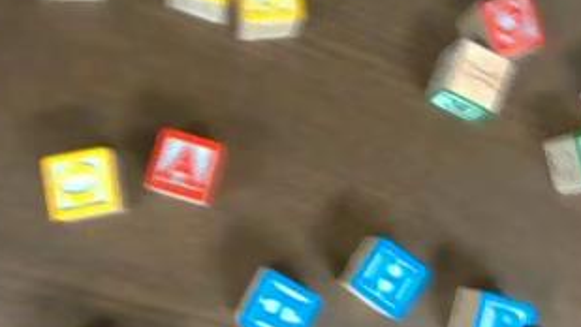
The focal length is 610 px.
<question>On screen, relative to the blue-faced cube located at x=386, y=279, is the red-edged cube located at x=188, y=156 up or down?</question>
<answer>up</answer>
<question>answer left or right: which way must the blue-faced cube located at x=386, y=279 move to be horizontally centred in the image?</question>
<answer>left</answer>
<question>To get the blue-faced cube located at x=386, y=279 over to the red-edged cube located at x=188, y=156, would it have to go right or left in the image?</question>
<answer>left</answer>
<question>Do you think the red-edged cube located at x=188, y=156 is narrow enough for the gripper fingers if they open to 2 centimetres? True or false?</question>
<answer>False</answer>
